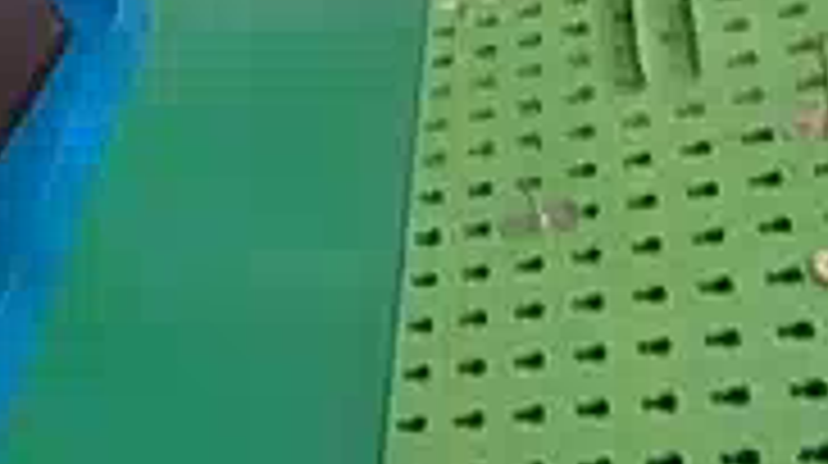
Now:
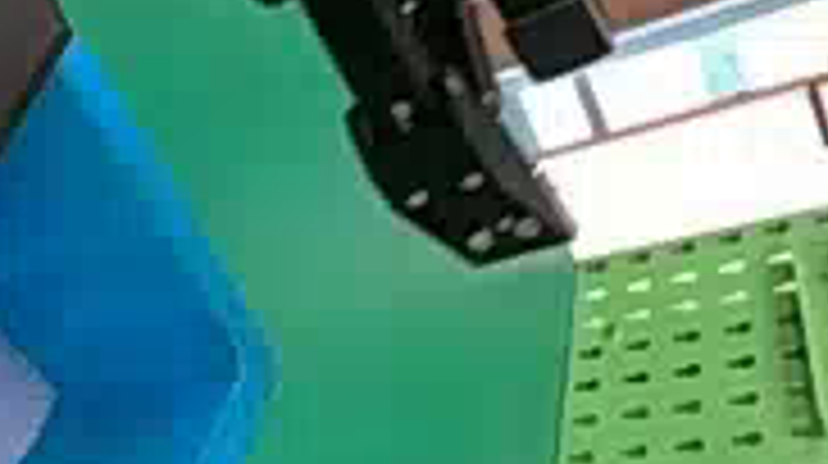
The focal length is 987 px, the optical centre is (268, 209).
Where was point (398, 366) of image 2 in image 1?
[265, 43]
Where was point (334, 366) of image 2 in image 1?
[206, 41]
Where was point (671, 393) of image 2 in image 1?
[515, 61]
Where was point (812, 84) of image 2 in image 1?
out of view
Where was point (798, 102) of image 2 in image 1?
out of view
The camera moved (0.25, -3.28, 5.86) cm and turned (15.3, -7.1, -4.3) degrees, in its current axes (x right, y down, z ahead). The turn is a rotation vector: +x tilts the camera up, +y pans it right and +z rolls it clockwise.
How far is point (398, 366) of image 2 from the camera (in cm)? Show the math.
Match in image 1: (265, 43)
Lens distortion: small
Without the rotation = (265, 43) rotated by (-15.3, 7.1, 4.3) degrees = (391, 313)
Parallax in y = 313 - 366 = -53 px
Pixels from centre = 313 - 209 = 104 px
Depth = (focal length · move down - pixels from centre · move ahead) / parallax = (987 · (-3.28) - 104 · 5.86) / (-53) = (-3237.36 - 609.44) / (-53) = -3846.8 / (-53) = 72.6 cm
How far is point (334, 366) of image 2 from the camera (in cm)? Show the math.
Match in image 1: (206, 41)
Lens distortion: small
Without the rotation = (206, 41) rotated by (-15.3, 7.1, 4.3) degrees = (332, 307)
Parallax in y = 307 - 366 = -59 px
Pixels from centre = 307 - 209 = 98 px
Depth = (focal length · move down - pixels from centre · move ahead) / parallax = (987 · (-3.28) - 98 · 5.86) / (-59) = (-3237.36 - 574.28) / (-59) = -3811.64 / (-59) = 64.6 cm
